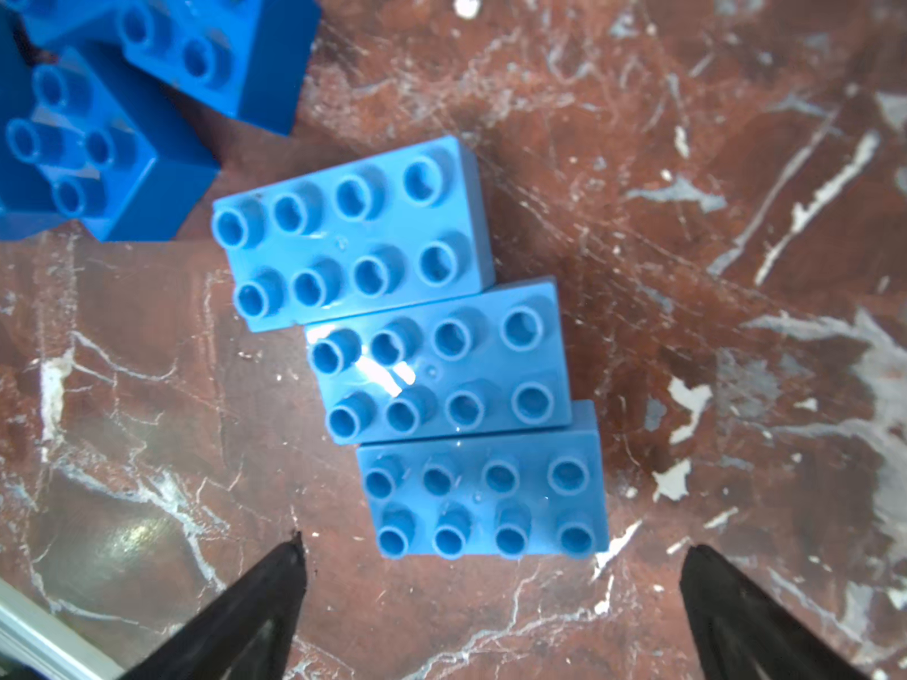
Input: what in-plane offset gets the end effector aligned with the light blue lego @ (451, 366) in the wrist cam view
Report lengths in inches.
Output: Roughly 0.3 inches left and 1.6 inches up.
Input: How far must the end effector move forward until its tips are level with the light blue lego @ (451, 366)? Report lengths in inches.
Output: That'd be 0.7 inches.
Input: Where along the depth axis is the light blue brick @ (492, 494), counting from the camera? Report lengths in inches.
Output: The depth is 3.9 inches.
Input: Is the light blue brick @ (492, 494) left or right of the gripper, and by how much? Report lengths in inches.
Output: My estimate is 0.1 inches right.
